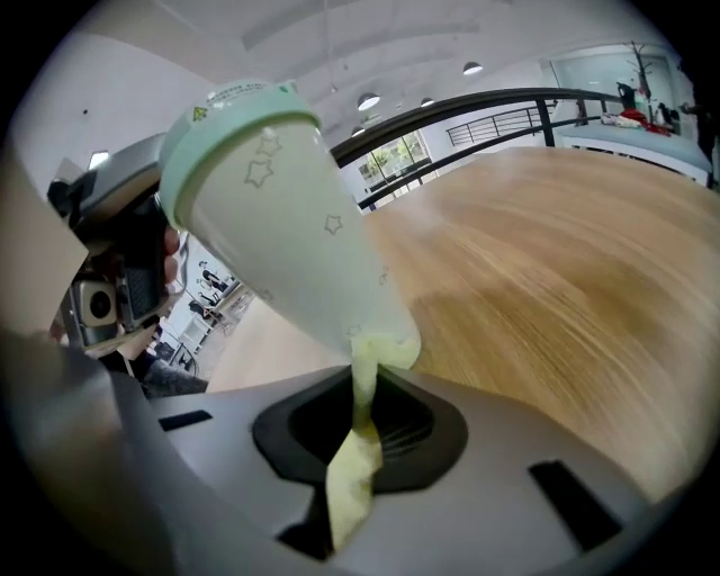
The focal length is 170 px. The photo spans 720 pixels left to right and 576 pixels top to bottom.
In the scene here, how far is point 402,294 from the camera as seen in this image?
7.64 inches

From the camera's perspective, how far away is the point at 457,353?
0.386 ft

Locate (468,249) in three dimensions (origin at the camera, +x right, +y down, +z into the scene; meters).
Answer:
(0.126, -0.041, 0.190)

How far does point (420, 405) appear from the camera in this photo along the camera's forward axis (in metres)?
0.063

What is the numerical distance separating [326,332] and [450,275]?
14.7 centimetres

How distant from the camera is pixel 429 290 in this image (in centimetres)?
17.8

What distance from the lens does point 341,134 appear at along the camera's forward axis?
4.508 metres

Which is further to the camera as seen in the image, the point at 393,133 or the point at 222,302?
the point at 222,302

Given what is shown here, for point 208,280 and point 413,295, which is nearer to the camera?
point 413,295

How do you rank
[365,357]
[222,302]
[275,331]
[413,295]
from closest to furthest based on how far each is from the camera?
[365,357] < [413,295] < [275,331] < [222,302]

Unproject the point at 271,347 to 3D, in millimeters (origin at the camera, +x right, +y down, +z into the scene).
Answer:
(-156, 107, 248)

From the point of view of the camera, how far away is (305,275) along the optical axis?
76 millimetres

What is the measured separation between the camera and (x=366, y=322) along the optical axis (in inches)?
4.40

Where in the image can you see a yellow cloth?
(350, 479)

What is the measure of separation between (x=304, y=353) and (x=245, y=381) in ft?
0.435

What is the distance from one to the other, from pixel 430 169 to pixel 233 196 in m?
0.788

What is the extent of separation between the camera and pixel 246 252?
0.066 m

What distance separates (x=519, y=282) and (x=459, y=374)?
0.331ft
